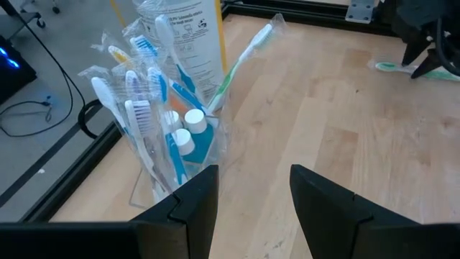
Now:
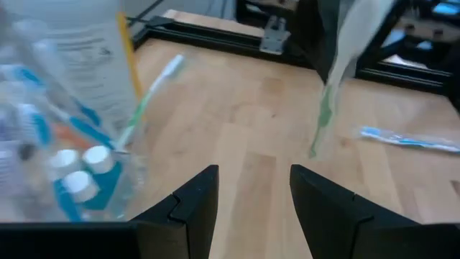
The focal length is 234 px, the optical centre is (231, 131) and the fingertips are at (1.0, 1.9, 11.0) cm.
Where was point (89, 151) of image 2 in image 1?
[188, 113]
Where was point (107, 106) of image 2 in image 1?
[200, 75]
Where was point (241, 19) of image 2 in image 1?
out of view
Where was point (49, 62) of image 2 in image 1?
[162, 35]
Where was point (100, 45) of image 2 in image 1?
[199, 18]
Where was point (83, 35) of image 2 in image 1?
[186, 9]
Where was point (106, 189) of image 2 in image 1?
[200, 148]
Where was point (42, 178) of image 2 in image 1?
[160, 129]
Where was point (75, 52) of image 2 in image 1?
[180, 26]
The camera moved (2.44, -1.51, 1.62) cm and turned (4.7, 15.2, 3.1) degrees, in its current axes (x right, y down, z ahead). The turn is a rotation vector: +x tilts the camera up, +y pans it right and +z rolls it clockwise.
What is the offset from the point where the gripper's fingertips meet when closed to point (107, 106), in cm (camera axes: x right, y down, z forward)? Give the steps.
Match in image 1: (200, 75)
Lens distortion: small
With the camera's turn undone = (200, 75) rotated by (-4.7, -15.2, -3.1) degrees = (131, 95)
Parallax in x = 131 - 107 = 24 px
Pixels from centre = 131 - 231 = -100 px
Depth = (focal length × move right - pixels from centre × move ahead) / parallax = (234 × 2.44 - (-100) × 1.62) / 24 = (570.96 - (-162)) / 24 = 732.96 / 24 = 30.5 cm
Right of the camera ≈ -16.4 cm
Down from the camera ≈ -3.4 cm
Offset = (right, down, depth) - fingertips = (-16.4, -3.4, 30.5) - (1.0, 1.9, 11.0) = (-17.4, -5.3, 19.5) cm
If I closed now, would that point be between the fingertips? no
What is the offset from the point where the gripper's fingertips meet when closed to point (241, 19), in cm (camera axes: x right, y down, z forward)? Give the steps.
Match in image 1: out of view, so can't triangulate
Depth ≈ 21.6 cm
Right of the camera ≈ 0.9 cm
Down from the camera ≈ -10.5 cm
Offset = (right, down, depth) - fingertips = (0.9, -10.5, 21.6) - (1.0, 1.9, 11.0) = (-0.1, -12.4, 10.6) cm
If I closed now, would that point be between the fingertips? no
